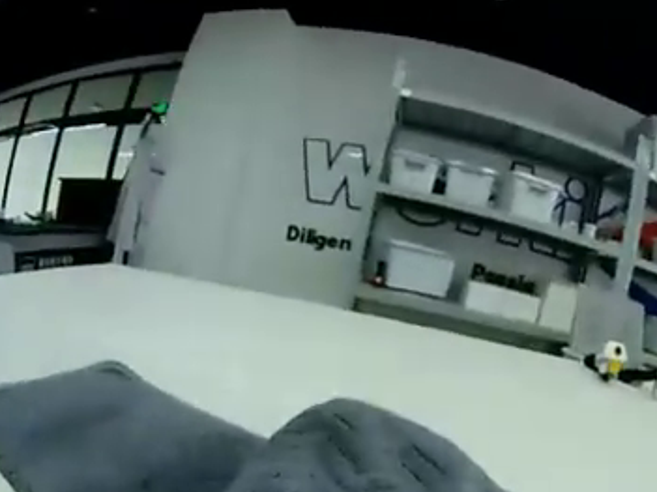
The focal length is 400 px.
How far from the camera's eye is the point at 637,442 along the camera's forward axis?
36.4 centimetres

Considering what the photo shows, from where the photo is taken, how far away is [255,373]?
44.9cm

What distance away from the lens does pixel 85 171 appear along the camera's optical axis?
373.4cm

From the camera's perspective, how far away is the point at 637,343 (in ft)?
5.123

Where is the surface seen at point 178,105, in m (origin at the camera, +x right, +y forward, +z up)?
(-1.157, 2.769, 1.114)

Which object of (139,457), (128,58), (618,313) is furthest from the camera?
(128,58)

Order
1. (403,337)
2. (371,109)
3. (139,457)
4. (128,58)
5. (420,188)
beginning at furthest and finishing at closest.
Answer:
(128,58), (371,109), (420,188), (403,337), (139,457)

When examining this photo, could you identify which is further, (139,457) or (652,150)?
(652,150)

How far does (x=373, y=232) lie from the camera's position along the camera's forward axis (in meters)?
2.689

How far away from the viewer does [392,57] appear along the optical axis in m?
2.725

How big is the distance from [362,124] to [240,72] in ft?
3.353

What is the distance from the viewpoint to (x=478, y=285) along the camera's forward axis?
2151 mm

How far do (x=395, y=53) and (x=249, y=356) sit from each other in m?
2.799

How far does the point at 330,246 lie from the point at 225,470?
253.4 cm

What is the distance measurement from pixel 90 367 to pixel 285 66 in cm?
284.6

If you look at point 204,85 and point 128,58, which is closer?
point 204,85

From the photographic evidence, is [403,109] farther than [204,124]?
No

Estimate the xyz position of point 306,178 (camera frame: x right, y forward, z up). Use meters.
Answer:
(-0.164, 2.779, 0.478)

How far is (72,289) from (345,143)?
228.4 cm

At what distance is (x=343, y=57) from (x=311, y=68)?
0.803ft

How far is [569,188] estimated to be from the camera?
249.2cm

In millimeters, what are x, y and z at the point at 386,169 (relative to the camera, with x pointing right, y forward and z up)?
(373, 2624, 523)

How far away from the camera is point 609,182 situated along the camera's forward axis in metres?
2.316
